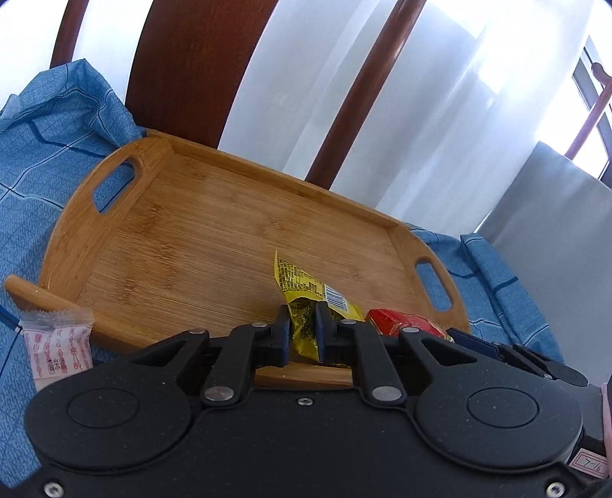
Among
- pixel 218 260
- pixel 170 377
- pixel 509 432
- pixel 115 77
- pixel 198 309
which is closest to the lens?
pixel 509 432

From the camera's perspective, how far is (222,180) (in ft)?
0.963

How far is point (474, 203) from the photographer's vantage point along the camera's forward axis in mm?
483

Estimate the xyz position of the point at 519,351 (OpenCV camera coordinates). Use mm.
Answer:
(163, 81, 159)

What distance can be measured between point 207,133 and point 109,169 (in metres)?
0.144

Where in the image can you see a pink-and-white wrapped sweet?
(57, 344)

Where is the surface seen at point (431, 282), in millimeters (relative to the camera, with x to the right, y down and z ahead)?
(153, 47, 317)

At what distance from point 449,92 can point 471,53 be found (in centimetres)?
7.7

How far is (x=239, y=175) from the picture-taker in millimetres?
318

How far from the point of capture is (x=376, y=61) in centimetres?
27.0

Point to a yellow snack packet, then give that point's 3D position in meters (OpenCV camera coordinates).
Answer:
(306,283), at (0.001, 0.022, 0.162)

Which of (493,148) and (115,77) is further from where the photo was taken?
(493,148)

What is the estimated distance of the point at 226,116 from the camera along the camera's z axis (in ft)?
0.957

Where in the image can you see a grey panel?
(554, 214)

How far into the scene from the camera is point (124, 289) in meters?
0.148

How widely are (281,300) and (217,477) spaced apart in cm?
16.9

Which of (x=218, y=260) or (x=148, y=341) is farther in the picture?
(x=218, y=260)

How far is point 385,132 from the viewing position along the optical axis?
15.20 inches

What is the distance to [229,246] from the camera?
22.2 centimetres

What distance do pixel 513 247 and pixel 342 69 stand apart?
438 millimetres
